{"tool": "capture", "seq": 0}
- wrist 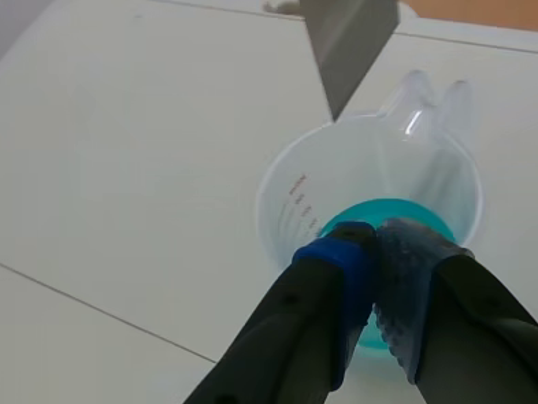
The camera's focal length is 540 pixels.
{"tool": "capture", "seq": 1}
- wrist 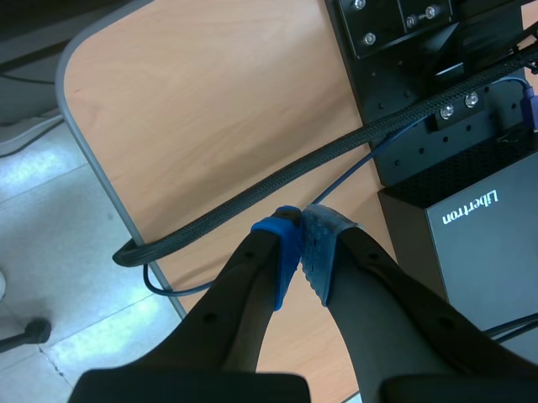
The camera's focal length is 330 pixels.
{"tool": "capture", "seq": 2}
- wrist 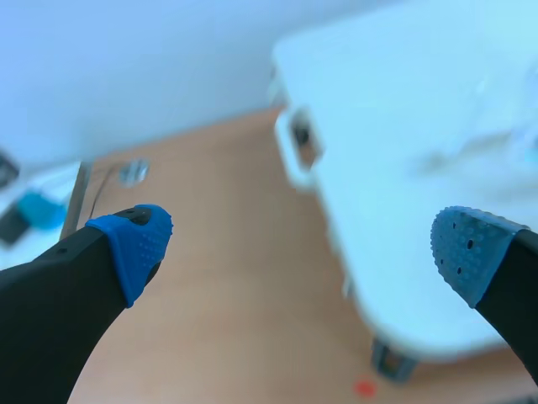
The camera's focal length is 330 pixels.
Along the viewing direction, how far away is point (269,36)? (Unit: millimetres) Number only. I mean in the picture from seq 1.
287

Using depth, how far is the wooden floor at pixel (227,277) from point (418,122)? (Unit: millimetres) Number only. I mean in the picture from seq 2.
372

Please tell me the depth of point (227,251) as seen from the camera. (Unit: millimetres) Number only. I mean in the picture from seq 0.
335

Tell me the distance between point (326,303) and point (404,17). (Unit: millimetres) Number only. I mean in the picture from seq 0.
350

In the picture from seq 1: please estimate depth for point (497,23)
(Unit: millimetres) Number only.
253

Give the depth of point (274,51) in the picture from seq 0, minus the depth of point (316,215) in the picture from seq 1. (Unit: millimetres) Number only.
299

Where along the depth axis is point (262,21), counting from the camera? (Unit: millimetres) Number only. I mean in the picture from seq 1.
283

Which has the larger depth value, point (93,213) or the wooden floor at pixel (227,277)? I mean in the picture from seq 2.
point (93,213)

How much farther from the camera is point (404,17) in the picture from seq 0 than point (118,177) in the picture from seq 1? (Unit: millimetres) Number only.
112

